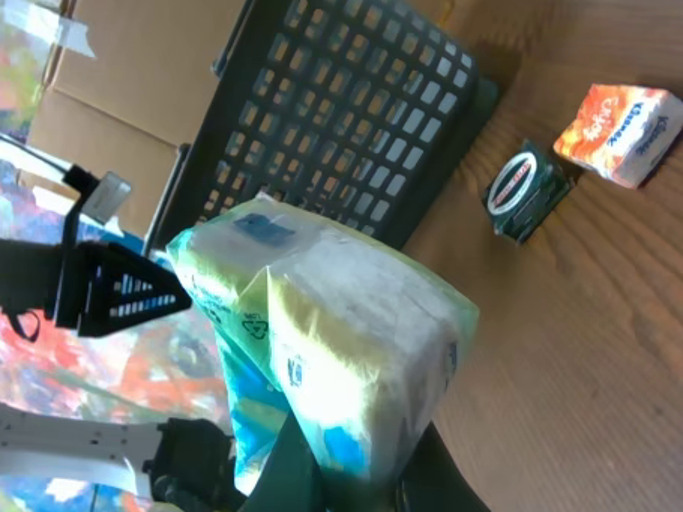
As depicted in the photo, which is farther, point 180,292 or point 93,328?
point 180,292

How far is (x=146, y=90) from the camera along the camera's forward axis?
2.940 ft

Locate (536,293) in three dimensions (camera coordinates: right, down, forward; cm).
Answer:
(13.7, 2.6, 34.1)

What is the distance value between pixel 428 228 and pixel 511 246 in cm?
16.7

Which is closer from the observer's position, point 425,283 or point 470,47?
point 425,283

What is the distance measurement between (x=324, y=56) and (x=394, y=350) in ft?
1.500

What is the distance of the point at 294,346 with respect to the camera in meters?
0.077

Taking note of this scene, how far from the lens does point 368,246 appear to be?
9.5 centimetres

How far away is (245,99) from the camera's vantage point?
1.571 ft

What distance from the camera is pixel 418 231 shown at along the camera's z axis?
57.9 cm

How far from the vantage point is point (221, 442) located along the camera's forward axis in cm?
55.2

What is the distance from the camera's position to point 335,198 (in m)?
0.559

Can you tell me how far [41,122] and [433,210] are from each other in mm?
770

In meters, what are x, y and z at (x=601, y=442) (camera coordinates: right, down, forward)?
(0.133, 0.095, 0.248)

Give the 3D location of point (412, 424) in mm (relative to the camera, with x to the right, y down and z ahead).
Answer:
(10, 24, 68)

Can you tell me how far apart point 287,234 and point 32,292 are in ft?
1.232

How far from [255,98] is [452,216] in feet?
0.768

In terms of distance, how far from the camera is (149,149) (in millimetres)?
933

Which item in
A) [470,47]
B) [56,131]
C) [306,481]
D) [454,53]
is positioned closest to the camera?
[306,481]

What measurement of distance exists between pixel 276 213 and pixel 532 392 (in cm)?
25.9

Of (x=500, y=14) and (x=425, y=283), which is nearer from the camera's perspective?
(x=425, y=283)

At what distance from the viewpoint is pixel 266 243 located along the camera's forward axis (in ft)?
0.313

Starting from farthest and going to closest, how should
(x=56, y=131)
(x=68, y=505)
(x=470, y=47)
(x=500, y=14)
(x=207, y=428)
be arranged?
(x=68, y=505) → (x=56, y=131) → (x=470, y=47) → (x=500, y=14) → (x=207, y=428)
